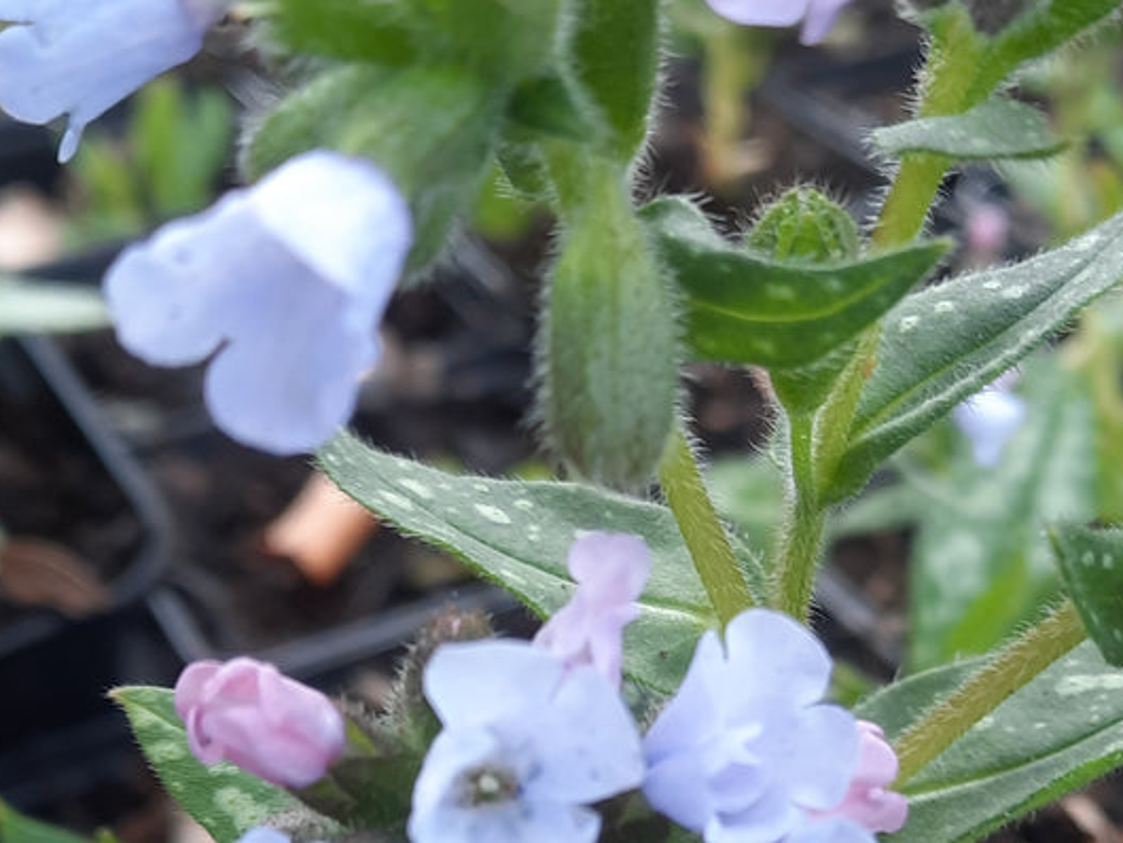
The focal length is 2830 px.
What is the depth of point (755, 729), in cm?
21.2
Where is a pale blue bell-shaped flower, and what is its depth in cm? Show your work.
Pixel: (272, 295)
Edge pixels: (149, 363), (393, 185)
Size in pixels = sqrt((393 - 149)^2 + (363 - 185)^2) = 302 px
True size: about 2.1 cm
Depth = focal length * true size / size in pixels = 2830 * 2.1 / 302 = 19.7 cm
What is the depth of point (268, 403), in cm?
20.0
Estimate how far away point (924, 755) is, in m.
0.257
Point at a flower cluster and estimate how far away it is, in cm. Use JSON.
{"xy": [547, 831], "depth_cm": 20.9}
